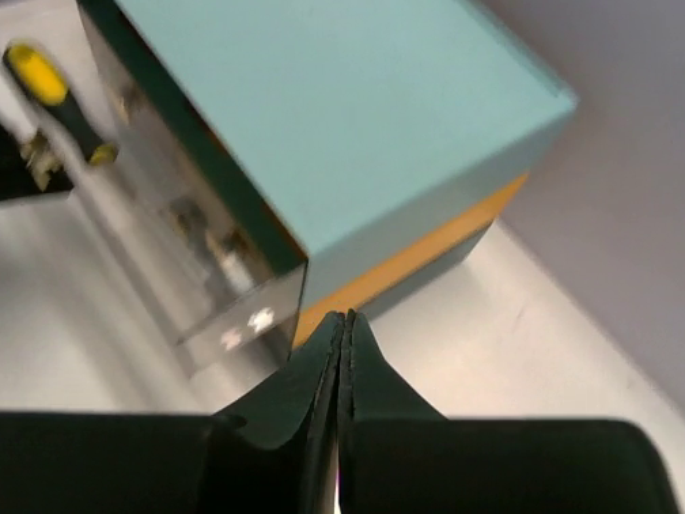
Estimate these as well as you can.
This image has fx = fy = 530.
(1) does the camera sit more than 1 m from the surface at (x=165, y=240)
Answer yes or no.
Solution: no
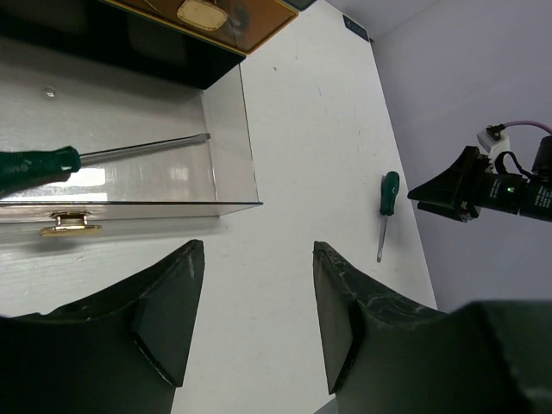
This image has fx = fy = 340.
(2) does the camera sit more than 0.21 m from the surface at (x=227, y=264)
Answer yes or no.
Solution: yes
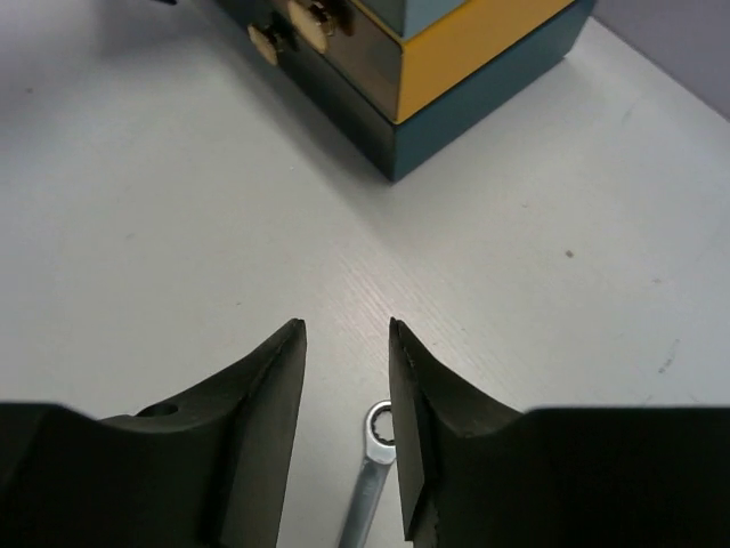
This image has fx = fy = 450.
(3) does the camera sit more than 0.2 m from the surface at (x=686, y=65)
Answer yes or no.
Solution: yes
